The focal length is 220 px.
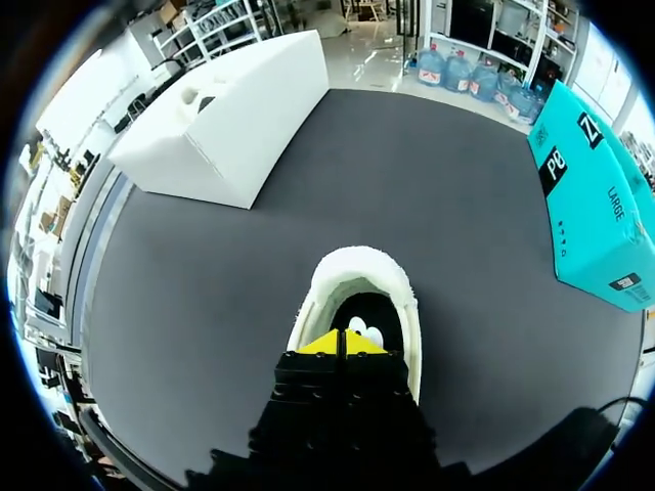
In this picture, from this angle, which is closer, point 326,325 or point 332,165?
point 326,325

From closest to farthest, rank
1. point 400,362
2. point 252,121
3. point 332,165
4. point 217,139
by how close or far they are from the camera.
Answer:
point 400,362 < point 217,139 < point 252,121 < point 332,165

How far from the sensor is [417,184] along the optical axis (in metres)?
0.238

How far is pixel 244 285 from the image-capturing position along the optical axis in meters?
0.218

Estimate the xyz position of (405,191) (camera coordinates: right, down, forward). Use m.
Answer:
(0.073, -0.070, 0.236)

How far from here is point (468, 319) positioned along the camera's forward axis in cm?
17.9

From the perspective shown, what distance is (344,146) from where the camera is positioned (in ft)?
0.892

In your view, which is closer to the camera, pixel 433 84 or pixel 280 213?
pixel 280 213

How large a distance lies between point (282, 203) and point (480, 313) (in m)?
0.253

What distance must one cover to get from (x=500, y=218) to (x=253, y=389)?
0.343 m

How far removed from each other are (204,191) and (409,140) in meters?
0.292

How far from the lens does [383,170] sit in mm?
250

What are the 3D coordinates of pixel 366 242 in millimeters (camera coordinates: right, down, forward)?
(25, -9, 219)

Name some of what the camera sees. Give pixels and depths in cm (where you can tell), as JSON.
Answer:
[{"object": "teal carton", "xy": [599, 205]}, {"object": "white shoebox", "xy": [225, 114], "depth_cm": 15.2}]

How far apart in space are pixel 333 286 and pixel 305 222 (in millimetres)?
145

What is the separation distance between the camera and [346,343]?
9.8 centimetres

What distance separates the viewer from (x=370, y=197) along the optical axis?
0.238 m

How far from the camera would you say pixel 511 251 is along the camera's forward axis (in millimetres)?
195
